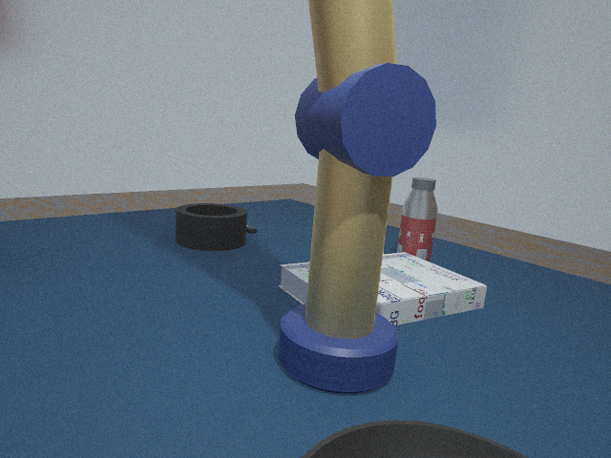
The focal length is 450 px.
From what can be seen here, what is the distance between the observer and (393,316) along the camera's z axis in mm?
440

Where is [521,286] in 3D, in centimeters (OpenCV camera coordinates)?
(27.7, 7.4, 59.1)

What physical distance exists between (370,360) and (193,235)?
0.377 metres

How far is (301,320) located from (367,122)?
0.161 meters

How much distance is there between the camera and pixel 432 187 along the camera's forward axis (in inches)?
23.44

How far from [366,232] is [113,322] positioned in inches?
9.59

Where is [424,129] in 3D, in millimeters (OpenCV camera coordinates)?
(77, -65, 298)

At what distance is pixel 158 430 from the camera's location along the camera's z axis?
269 millimetres

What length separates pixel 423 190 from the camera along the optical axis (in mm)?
595

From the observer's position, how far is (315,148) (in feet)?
1.078

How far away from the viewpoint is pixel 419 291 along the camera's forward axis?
46.7cm

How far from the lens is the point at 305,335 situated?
13.02 inches

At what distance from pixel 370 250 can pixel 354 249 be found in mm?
12

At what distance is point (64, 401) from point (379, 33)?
1.009ft

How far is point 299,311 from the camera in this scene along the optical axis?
37.1 centimetres

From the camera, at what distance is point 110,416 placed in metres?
0.277

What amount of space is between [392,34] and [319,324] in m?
0.205

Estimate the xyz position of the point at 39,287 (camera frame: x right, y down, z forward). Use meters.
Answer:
(-0.274, 0.061, 0.459)
